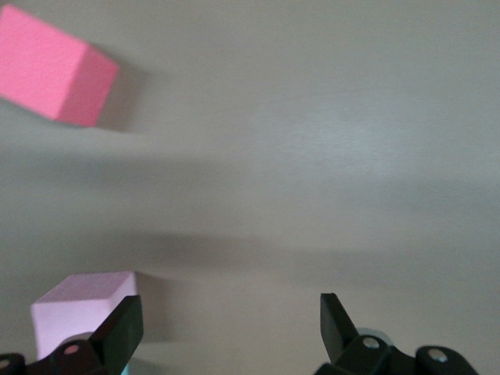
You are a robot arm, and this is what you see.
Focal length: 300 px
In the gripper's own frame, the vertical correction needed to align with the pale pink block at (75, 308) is 4 cm down.
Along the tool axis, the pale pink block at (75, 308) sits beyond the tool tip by 6 cm.
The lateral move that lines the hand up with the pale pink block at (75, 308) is 12 cm to the left.
